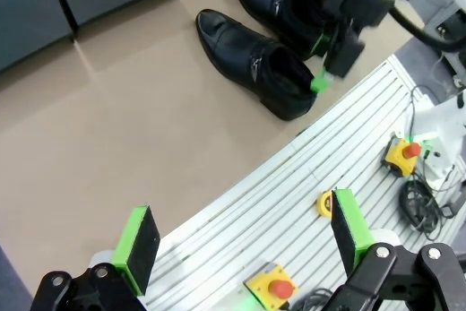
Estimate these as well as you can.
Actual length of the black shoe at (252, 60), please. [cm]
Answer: 27.1 centimeters
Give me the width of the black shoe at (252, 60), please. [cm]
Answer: 9.5 centimeters
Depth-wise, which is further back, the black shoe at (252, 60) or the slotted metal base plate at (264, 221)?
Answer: the slotted metal base plate
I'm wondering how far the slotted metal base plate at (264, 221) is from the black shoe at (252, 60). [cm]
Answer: 34.5 centimeters
